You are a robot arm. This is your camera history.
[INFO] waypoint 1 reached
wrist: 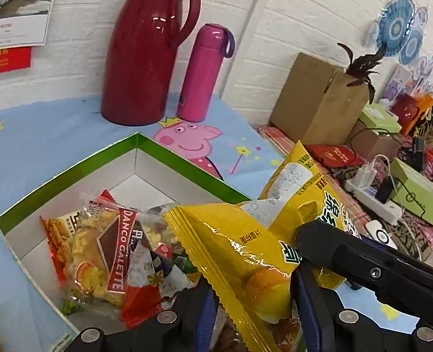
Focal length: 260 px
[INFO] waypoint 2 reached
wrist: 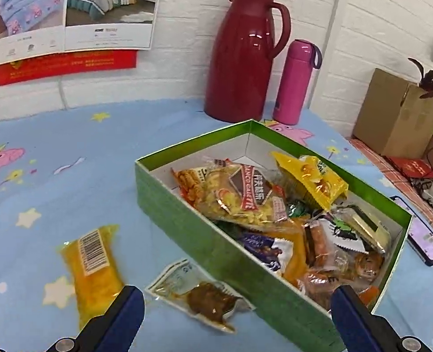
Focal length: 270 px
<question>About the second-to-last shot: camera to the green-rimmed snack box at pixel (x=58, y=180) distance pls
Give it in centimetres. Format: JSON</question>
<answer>{"estimate_cm": 23.6}</answer>
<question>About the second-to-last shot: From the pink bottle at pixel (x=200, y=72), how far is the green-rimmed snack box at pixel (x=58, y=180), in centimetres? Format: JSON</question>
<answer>{"estimate_cm": 33.0}</answer>
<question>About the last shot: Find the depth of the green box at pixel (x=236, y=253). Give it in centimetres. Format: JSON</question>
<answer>{"estimate_cm": 21.8}</answer>
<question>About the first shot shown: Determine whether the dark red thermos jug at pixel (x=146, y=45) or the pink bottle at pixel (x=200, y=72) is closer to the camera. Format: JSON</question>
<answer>{"estimate": "dark red thermos jug"}</answer>
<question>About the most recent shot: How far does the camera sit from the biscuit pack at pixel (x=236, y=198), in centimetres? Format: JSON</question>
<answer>{"estimate_cm": 27.2}</answer>
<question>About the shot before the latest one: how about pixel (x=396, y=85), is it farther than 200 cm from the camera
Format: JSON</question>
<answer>{"estimate": false}</answer>
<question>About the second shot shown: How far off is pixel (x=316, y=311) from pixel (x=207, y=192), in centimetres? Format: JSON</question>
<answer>{"estimate_cm": 15.8}</answer>
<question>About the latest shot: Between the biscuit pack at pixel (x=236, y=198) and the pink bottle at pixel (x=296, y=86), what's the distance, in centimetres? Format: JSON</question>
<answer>{"estimate_cm": 39.5}</answer>
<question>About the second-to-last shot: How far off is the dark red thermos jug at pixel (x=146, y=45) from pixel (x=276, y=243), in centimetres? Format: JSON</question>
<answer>{"estimate_cm": 40.4}</answer>
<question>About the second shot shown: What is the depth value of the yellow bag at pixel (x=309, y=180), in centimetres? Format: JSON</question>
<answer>{"estimate_cm": 28.7}</answer>
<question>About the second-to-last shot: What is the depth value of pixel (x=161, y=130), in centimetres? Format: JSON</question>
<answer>{"estimate_cm": 47.8}</answer>
